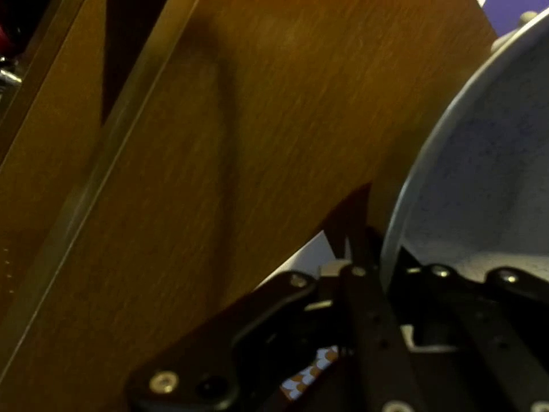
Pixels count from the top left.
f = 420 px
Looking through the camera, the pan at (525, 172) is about 188mm away.
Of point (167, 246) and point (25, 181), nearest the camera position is point (167, 246).
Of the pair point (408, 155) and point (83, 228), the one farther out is point (83, 228).
